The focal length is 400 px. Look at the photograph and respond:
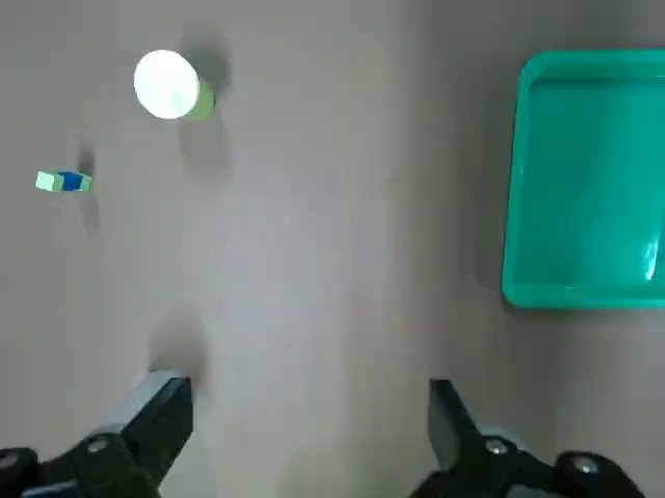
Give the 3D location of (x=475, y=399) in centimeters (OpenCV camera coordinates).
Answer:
(20.6, 21.3, 58.7)

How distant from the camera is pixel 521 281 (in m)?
0.548

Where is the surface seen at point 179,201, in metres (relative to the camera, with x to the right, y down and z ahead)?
(-0.213, -0.073, 0.554)

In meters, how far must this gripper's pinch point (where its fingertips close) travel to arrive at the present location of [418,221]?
0.419

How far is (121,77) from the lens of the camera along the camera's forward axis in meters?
0.522

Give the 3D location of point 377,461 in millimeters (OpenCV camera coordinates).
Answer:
(66, 317, 614)

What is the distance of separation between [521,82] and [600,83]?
0.103 meters

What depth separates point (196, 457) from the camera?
2.045 feet

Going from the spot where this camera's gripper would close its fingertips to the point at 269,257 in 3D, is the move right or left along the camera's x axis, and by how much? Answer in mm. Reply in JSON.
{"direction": "left", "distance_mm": 82}

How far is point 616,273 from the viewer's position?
548mm

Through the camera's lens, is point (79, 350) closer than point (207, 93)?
No

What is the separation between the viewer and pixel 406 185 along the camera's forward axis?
53.6cm

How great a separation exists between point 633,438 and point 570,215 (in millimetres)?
356

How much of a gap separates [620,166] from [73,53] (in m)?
0.729

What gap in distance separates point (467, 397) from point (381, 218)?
0.957 ft

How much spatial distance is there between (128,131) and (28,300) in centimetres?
29.1

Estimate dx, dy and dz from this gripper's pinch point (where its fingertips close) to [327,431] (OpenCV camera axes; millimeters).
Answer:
(-2, 217, 453)

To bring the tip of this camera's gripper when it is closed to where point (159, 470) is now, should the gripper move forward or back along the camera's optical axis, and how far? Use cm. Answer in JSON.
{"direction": "back", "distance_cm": 4.1}

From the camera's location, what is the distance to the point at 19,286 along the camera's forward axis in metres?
0.578

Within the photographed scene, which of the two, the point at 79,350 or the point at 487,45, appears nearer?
the point at 487,45

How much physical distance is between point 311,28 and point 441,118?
201 mm

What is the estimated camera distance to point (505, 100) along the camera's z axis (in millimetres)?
514

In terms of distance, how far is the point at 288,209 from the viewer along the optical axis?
1.818ft

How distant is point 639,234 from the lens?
0.542 m
